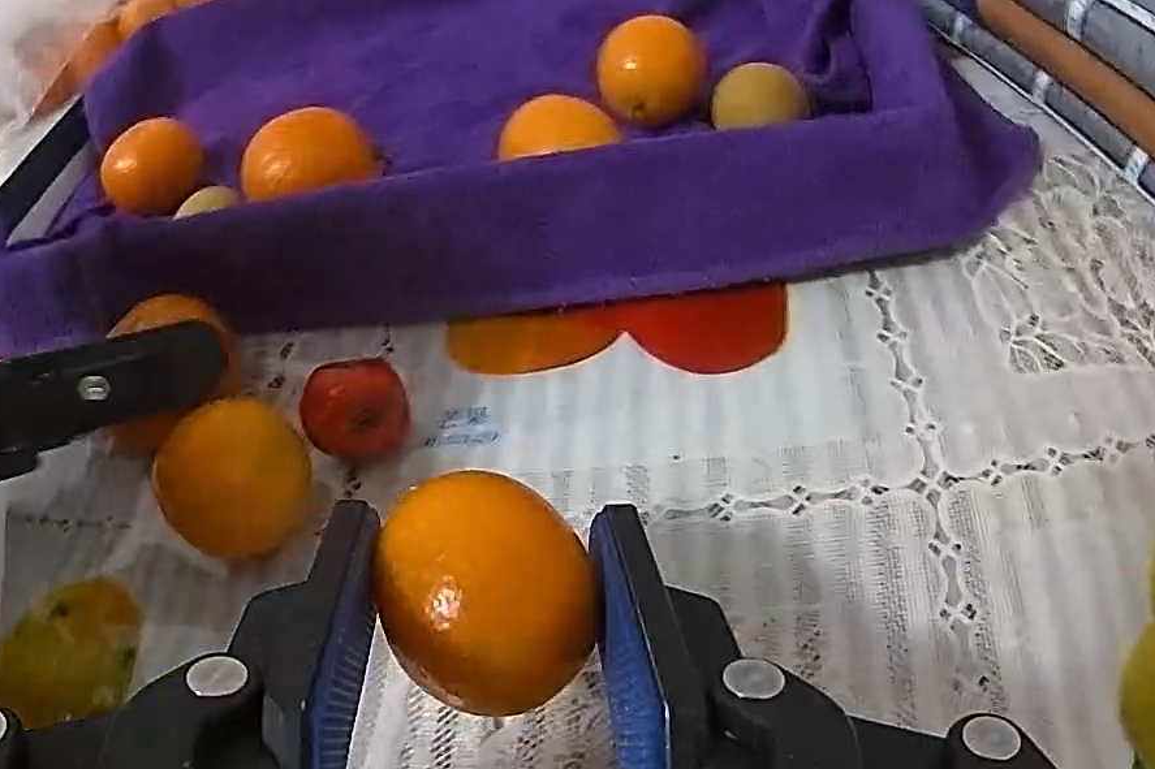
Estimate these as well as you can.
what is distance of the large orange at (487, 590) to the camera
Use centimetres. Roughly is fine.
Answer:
10 centimetres
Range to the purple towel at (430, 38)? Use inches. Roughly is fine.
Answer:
13 inches
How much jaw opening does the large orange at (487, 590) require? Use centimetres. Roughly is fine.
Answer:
3 centimetres
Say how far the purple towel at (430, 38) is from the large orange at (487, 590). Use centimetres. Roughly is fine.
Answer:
28 centimetres
